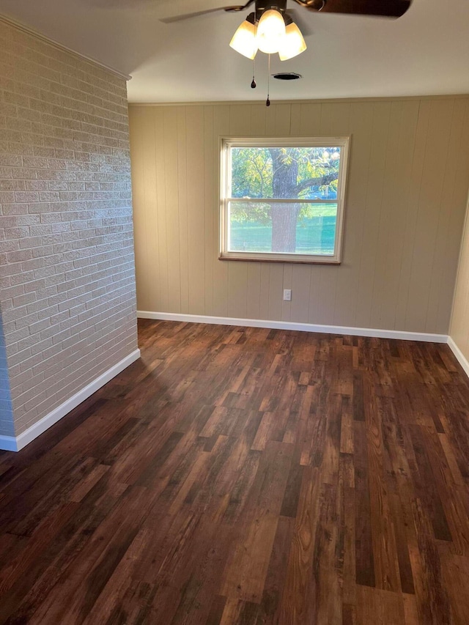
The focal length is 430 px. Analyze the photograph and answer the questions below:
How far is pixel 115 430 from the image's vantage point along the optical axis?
2.71 metres

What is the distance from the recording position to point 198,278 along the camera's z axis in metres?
4.82

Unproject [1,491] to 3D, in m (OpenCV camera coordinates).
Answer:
(-1.16, 0.89, 2.14)

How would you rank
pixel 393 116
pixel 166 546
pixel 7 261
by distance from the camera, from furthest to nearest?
pixel 393 116 > pixel 7 261 > pixel 166 546

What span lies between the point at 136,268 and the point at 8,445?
279 centimetres

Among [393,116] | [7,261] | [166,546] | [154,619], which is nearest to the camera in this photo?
[154,619]

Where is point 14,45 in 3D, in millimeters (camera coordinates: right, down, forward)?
(-1146, -1388, 2238)

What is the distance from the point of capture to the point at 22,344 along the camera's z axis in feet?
8.00

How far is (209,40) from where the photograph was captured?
2.42m

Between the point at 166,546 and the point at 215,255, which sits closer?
the point at 166,546

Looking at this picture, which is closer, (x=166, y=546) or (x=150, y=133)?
(x=166, y=546)

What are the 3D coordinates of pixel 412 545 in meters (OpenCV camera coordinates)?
(0.76, 1.00, 1.85)

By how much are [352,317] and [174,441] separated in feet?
8.53

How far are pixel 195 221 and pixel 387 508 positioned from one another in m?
3.43

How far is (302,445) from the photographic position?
2.58 m

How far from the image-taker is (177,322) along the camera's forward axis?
16.3 ft

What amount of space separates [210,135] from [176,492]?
3511 mm

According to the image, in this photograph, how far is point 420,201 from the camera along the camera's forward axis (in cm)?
410

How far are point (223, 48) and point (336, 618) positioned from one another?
114 inches

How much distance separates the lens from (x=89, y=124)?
9.55 ft

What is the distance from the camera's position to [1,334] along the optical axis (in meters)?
2.29

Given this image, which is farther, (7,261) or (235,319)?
(235,319)

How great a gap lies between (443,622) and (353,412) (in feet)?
4.97
